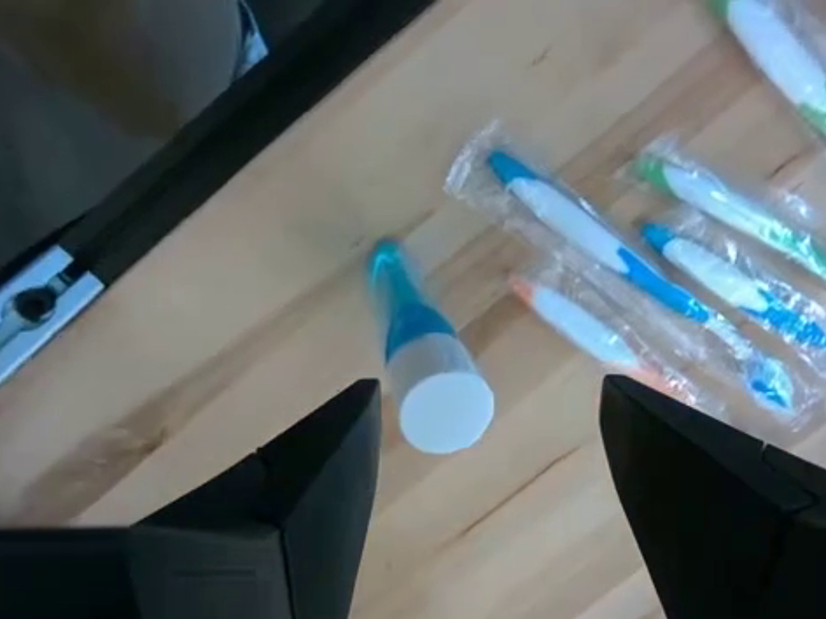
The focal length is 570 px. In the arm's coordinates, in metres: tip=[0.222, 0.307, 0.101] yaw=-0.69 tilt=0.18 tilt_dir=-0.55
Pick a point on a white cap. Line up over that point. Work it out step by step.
White cap: at (424, 378)
Where the gripper would land: (480, 364)
Error right in the image ≈ -0.013 m
Error up in the image ≈ 0.000 m
Image right, in the arm's axes = (cos(yaw), sin(yaw)) = (cos(-0.69), sin(-0.69)) = (0.771, -0.637)
Image up, in the arm's axes = (-sin(yaw), cos(yaw)) = (0.637, 0.771)
Move = error right × image right + error up × image up = -0.013 × (0.771, -0.637) + 0.000 × (0.637, 0.771) = (-0.010, 0.008) m
Target = tip + move = (0.222, 0.307) + (-0.010, 0.008) = (0.212, 0.315) m
Distance to move = √((-0.010)² + 0.008²) = 0.013 m
Lined up to begin with (within 0.02 m)? 0.013 < 0.02, so yes
